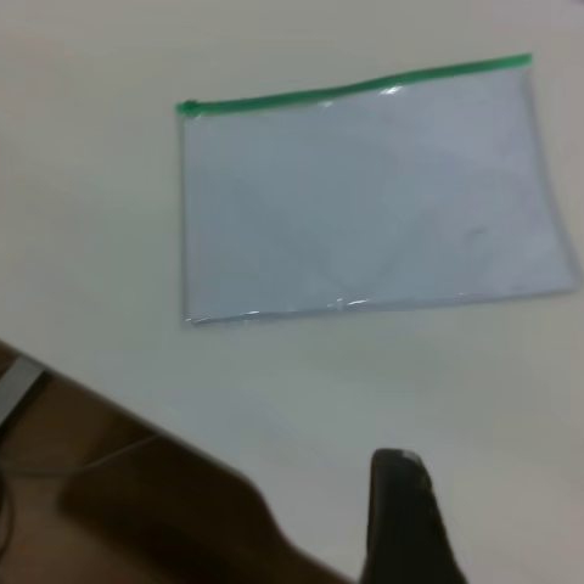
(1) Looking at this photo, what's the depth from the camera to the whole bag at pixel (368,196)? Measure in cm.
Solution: 60.4 cm.
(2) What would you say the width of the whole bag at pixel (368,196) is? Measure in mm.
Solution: 296 mm.
